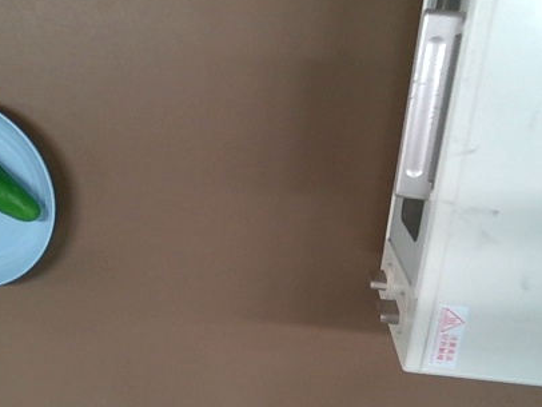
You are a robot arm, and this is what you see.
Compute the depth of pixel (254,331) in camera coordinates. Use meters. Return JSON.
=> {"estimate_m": 0.637}
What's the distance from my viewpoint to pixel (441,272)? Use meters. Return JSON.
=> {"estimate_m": 0.388}
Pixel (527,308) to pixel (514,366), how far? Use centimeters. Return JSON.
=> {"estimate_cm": 5.2}
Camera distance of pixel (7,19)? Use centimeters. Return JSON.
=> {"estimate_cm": 55.8}
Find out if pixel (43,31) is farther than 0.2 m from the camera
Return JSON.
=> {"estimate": true}
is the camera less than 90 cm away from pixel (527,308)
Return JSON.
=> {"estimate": true}
